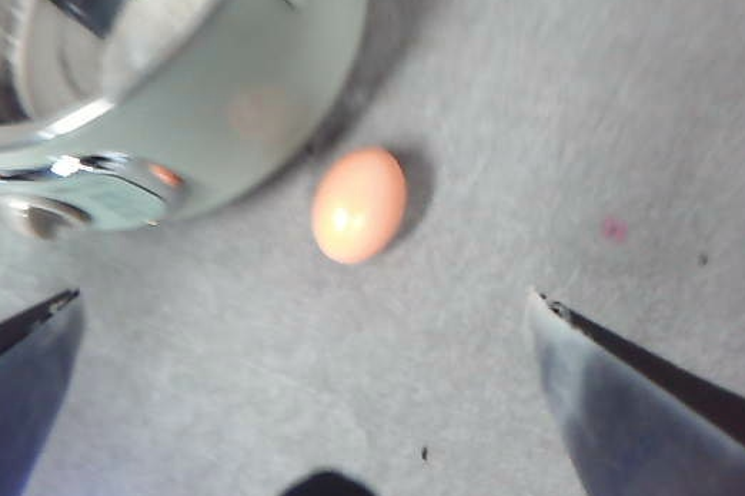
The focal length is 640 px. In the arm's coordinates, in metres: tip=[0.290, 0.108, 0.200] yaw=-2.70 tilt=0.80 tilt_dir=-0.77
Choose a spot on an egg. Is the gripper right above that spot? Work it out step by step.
Egg: pixel (360, 195)
Spot straight below the gripper: (451, 376)
Offset right in the picture ≈ -0.032 m
Offset up in the picture ≈ 0.079 m
Picture right, in the arm's axes = (cos(yaw), sin(yaw)) = (cos(-2.70), sin(-2.70)) = (-0.904, -0.427)
Picture up, in the arm's axes = (-sin(yaw), cos(yaw)) = (0.427, -0.904)
Move = offset right · picture right + offset up · picture up = -0.032 · (-0.904, -0.427) + 0.079 · (0.427, -0.904) = (0.063, -0.058) m
Goal = tip + move = (0.290, 0.108) + (0.063, -0.058) = (0.353, 0.050) m
Length of the move = √(0.063² + (-0.058)²) = 0.086 m
Lined up (within 0.02 m)? 0.086 ≥ 0.02, so no
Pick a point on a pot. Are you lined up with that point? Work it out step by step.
Pot: pixel (106, 29)
Spot straight below the gripper: (451, 376)
Offset right in the picture ≈ -0.199 m
Offset up in the picture ≈ 0.211 m
Picture right, in the arm's axes = (cos(yaw), sin(yaw)) = (cos(-2.70), sin(-2.70)) = (-0.904, -0.427)
Picture up, in the arm's axes = (-sin(yaw), cos(yaw)) = (0.427, -0.904)
Move = offset right · picture right + offset up · picture up = -0.199 · (-0.904, -0.427) + 0.211 · (0.427, -0.904) = (0.270, -0.106) m
Goal = tip + move = (0.290, 0.108) + (0.270, -0.106) = (0.560, 0.002) m
Length of the move = √(0.270² + (-0.106)²) = 0.290 m
Lined up (within 0.02 m)? 0.290 ≥ 0.02, so no
